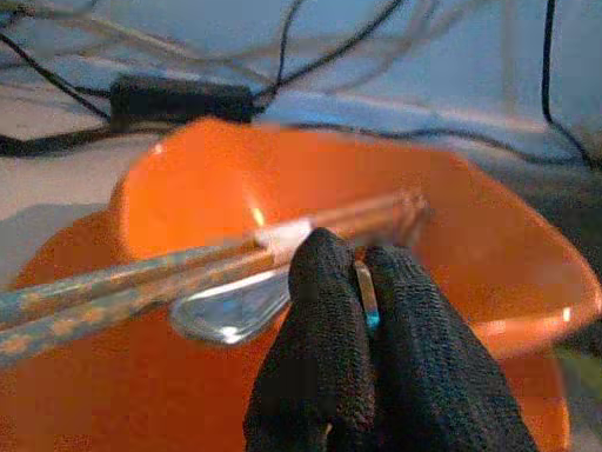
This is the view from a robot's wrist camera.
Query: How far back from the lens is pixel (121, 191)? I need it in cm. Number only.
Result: 18
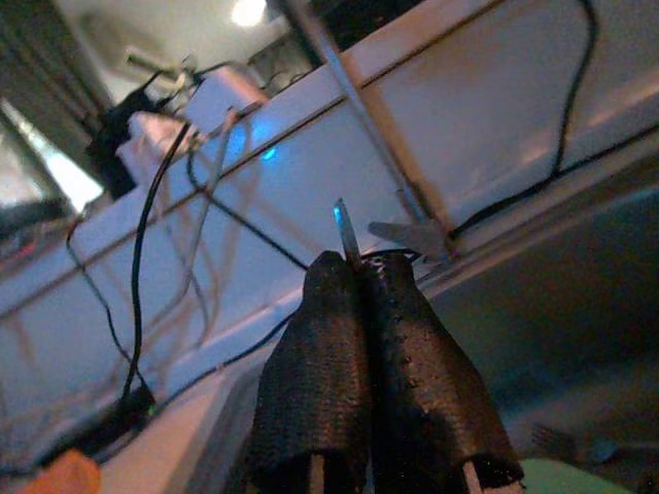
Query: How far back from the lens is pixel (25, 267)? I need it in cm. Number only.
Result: 49
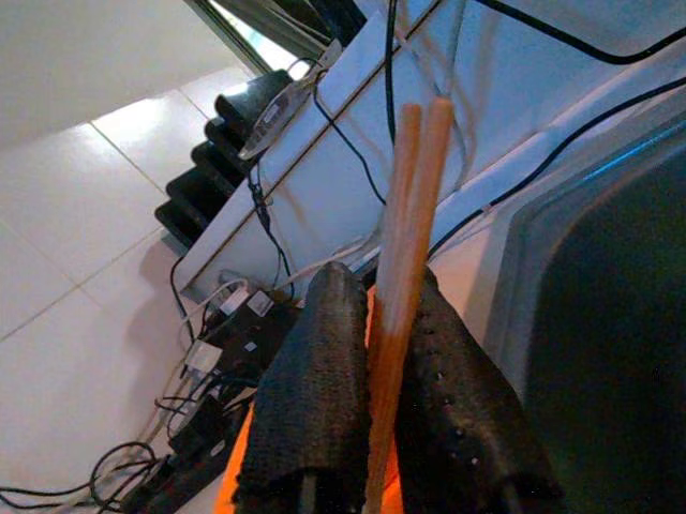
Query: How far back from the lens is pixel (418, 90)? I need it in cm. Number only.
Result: 46
